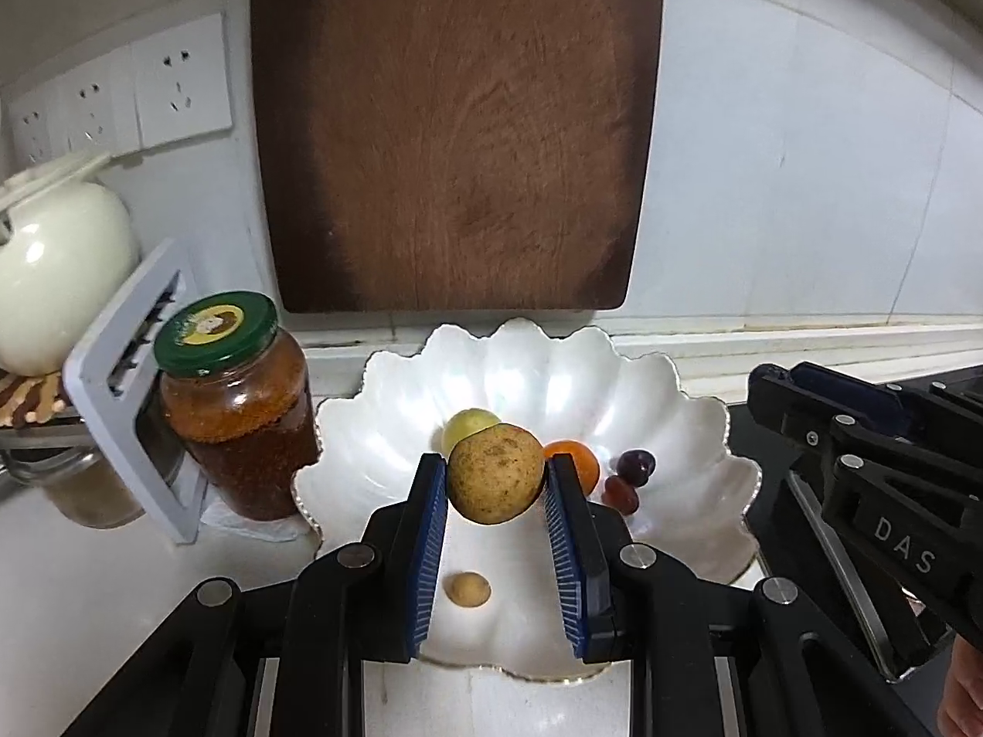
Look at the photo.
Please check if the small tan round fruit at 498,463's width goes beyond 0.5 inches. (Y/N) Y.
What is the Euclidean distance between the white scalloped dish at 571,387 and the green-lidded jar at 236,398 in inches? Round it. Approx. 10 inches.
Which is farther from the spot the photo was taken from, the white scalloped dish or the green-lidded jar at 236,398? The white scalloped dish.
